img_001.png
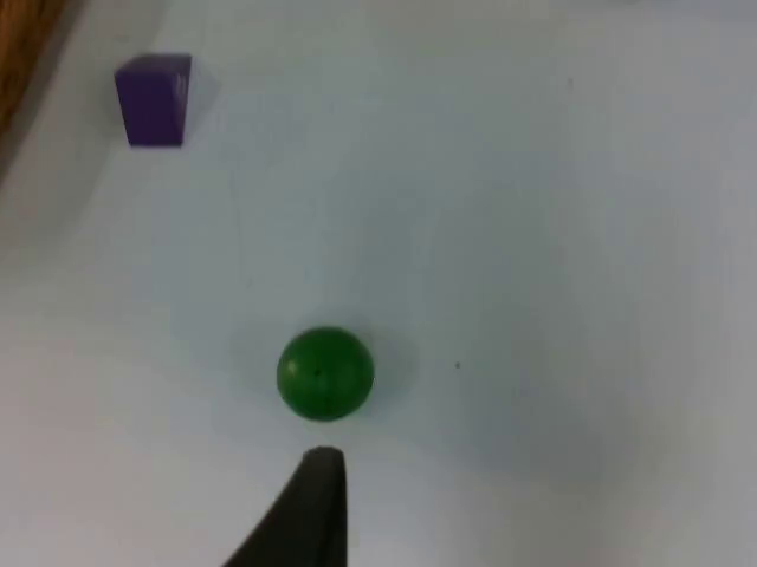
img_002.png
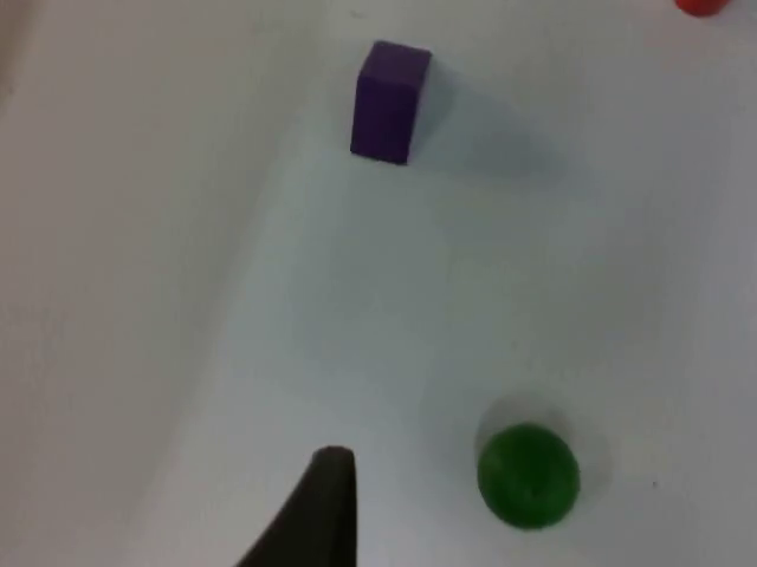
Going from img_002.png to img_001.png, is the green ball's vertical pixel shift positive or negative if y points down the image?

Negative

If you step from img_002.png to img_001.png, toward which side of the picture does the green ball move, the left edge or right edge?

Left edge

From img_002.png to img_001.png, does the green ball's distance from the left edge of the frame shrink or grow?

Shrink

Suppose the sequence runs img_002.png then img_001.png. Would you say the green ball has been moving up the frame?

Yes

